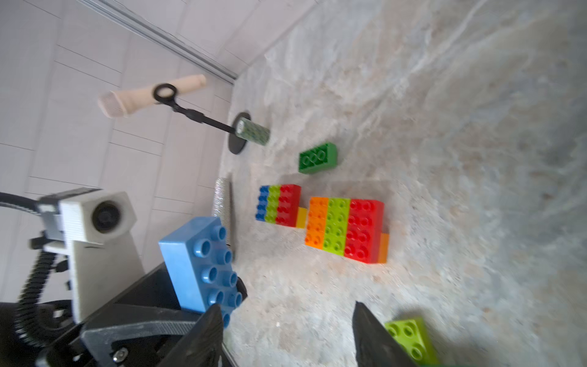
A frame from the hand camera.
Q: The smaller blue-lime-red slab near (279, 205) sideways from the fingers: how far (inches)?
A: 0.4 inches to the left
Q: lateral delta fingertips to the orange-lime-red slab near (344, 230)
A. 2.8 inches to the left B. 2.8 inches to the right
A: B. 2.8 inches to the right
Q: Is the gripper more to the left than the dark green brick near (317, 158) is?
A. No B. Yes
A: B. Yes
Q: How far left or right should I steer the arm to line up with the blue brick near (203, 266)?
A. 2.1 inches to the left B. 2.1 inches to the right
A: A. 2.1 inches to the left
Q: Teleop check — nudging the hand 5 inches forward, would it still be short of the smaller blue-lime-red slab near (279, 205)?
A. Yes B. No
A: A. Yes
